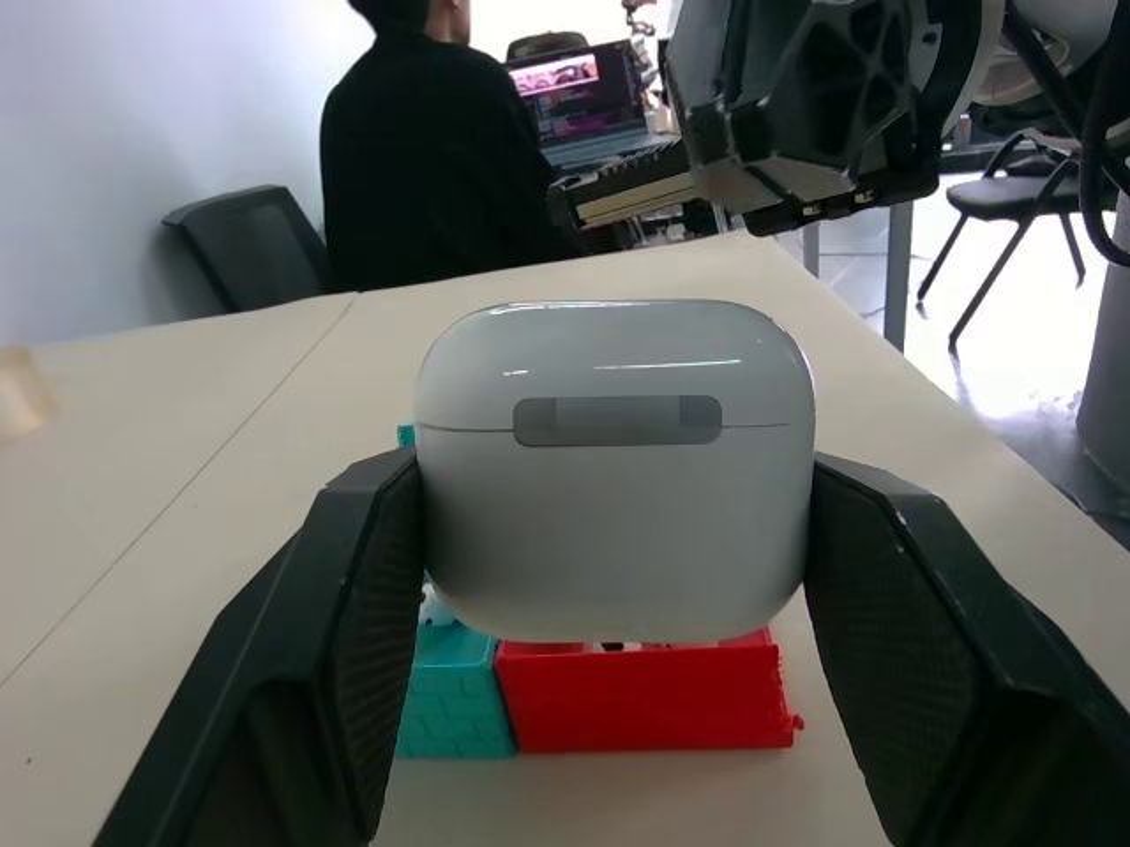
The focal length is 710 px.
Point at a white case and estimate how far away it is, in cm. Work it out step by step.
Position in the image: (613, 450)
Edge pixels: (422, 471), (811, 471)
Span in the image = 811 − 422 = 389 px
Actual span ≈ 4.9 cm
Distance from the camera = focal length × actual span ÷ span in the image = 710 × 4.9 ÷ 389 = 8.9 cm
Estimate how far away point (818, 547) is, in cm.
9.1
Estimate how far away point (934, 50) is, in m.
0.115
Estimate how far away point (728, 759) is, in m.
0.187
